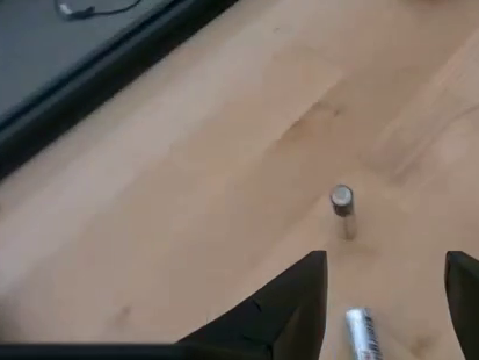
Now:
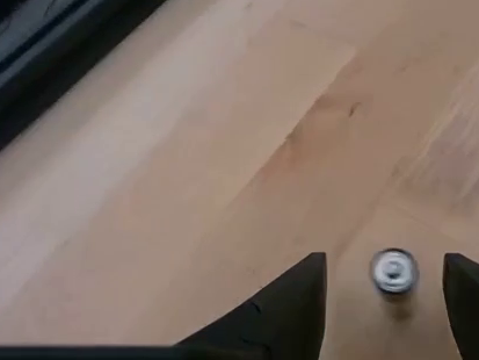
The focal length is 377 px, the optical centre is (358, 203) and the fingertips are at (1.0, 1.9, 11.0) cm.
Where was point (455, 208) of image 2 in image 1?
[392, 180]
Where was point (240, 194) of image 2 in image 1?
[258, 157]
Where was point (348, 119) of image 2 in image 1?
[333, 117]
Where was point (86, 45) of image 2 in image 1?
[156, 46]
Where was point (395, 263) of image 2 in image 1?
[343, 191]
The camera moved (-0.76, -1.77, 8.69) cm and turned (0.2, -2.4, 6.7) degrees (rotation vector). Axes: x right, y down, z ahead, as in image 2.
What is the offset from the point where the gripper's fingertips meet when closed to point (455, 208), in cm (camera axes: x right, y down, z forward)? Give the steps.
Match in image 1: (392, 180)
Lens distortion: small
Without the rotation = (392, 180) rotated by (-0.2, 2.4, -6.7) degrees = (405, 176)
Parallax in x = 405 - 455 = -50 px
Pixels from centre = 405 - 358 = 47 px
Depth = (focal length × move right - pixels from centre × move ahead) / parallax = (377 × (-0.76) - 47 × 8.69) / (-50) = (-286.52 - 408.43) / (-50) = -694.95 / (-50) = 13.9 cm
Right of the camera = (x - centre x) × depth / focal length = (455 - 358) × 13.9 / 377 = 3.6 cm
Down from the camera = (y - centre y) × depth / focal length = (208 - 203) × 13.9 / 377 = 0.2 cm
From the fingertips = (right, down, depth) - fingertips = (3.6, 0.2, 13.9) - (1.0, 1.9, 11.0) = (2.6, -1.7, 2.9) cm
Is that point where the fingertips would close? no
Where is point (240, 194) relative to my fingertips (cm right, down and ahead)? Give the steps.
Match in image 1: (258, 157)
Lens distortion: small
Without the rotation = (258, 157) rotated by (-0.2, 2.4, -6.7) degrees = (270, 170)
Parallax in x = 270 - 240 = 30 px
Pixels from centre = 270 - 358 = -88 px
Depth = (focal length × move right - pixels from centre × move ahead) / parallax = (377 × (-0.76) - (-88) × 8.69) / 30 = (-286.52 - (-764.72)) / 30 = 478.2 / 30 = 15.9 cm
Right of the camera = (x - centre x) × depth / focal length = (240 - 358) × 15.9 / 377 = -5.0 cm
Down from the camera = (y - centre y) × depth / focal length = (194 - 203) × 15.9 / 377 = -0.4 cm
From the fingertips = (right, down, depth) - fingertips = (-5.0, -0.4, 15.9) - (1.0, 1.9, 11.0) = (-6.0, -2.3, 4.9) cm
Is that point where the fingertips would close? no
